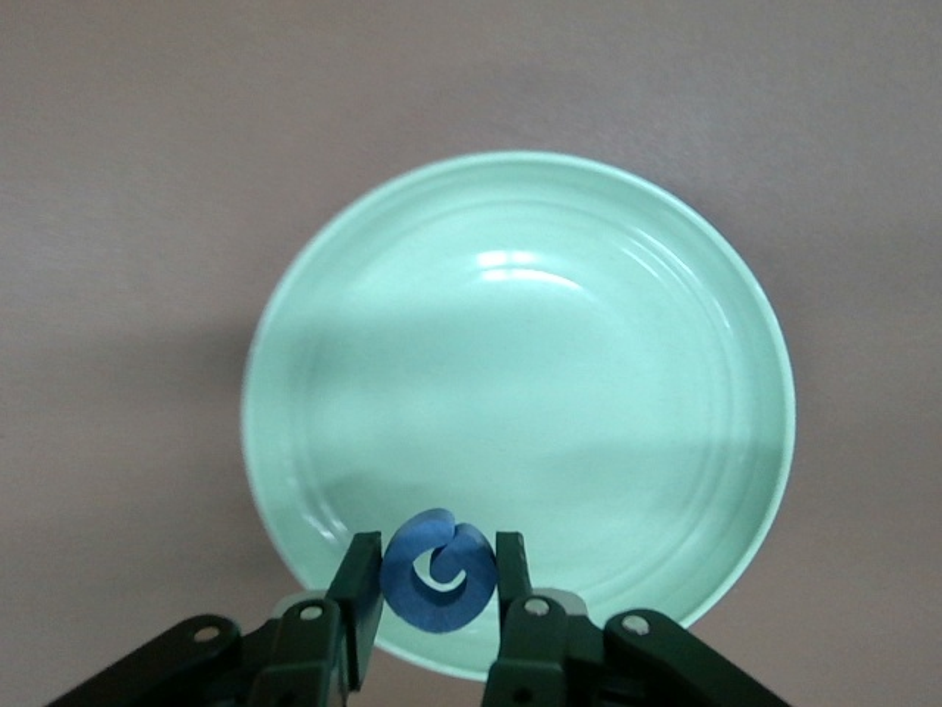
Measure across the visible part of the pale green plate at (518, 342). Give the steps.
Physical size ≈ 19.3 cm
Opposite edges: (252, 348), (794, 415)
Size in the image = sqrt((794 - 252)^2 + (415 - 348)^2) = 546 px
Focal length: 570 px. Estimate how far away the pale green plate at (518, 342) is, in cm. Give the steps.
Depth = focal length * physical size / size in the image = 570 * 19.3 / 546 = 20.1 cm
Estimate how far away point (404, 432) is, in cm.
22.8
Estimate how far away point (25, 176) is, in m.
0.220
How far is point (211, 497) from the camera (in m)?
0.239
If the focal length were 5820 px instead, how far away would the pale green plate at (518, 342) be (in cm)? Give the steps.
Depth = focal length * physical size / size in the image = 5820 * 19.3 / 546 = 205.7 cm
